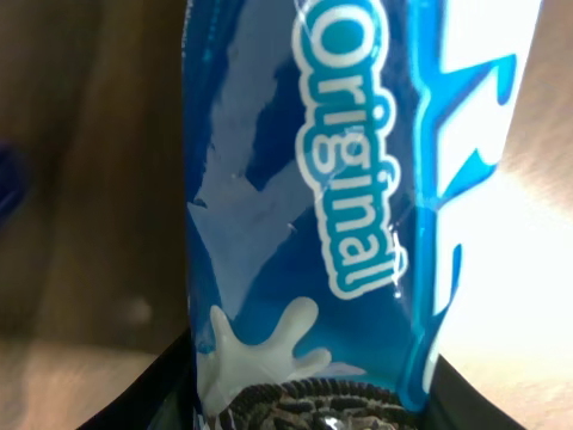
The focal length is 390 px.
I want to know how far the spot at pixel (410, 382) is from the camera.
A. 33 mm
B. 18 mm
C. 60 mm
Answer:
C.
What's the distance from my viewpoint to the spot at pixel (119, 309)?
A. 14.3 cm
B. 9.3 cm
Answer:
B.
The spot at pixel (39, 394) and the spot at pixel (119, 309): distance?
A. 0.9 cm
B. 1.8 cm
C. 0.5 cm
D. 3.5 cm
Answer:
D.
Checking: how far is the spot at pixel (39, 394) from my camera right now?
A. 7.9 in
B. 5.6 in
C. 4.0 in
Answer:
C.
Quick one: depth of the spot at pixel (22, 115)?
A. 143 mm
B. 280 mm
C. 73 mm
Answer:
C.
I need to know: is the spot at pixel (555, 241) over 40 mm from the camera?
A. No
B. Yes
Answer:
B.
